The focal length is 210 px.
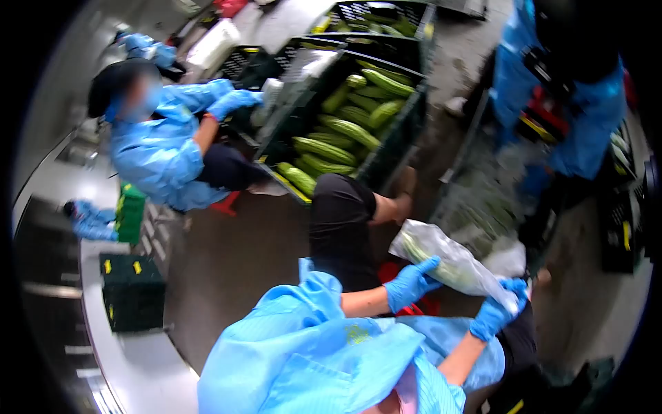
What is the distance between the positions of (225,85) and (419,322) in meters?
1.116

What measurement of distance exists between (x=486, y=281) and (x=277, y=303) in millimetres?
412

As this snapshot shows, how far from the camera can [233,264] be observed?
132.2 centimetres

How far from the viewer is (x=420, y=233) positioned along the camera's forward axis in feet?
1.611

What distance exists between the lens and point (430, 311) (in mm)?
606

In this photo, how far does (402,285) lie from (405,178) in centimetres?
49.6

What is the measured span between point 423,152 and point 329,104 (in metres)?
0.459

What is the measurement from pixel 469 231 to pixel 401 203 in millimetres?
279

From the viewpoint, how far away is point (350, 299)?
39.8cm

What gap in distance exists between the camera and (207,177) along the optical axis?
0.614 metres

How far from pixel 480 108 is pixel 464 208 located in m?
0.353

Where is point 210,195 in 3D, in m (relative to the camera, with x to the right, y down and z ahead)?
(-0.477, -0.053, 0.709)

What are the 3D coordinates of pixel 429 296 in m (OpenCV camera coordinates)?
(0.345, 0.324, 0.688)

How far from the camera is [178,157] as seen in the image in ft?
1.713

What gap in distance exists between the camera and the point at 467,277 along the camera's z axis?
1.261 feet

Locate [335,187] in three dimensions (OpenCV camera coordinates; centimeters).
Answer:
(0.0, -4.8, 46.4)

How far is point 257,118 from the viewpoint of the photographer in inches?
37.36

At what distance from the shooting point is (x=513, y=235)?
0.553 meters
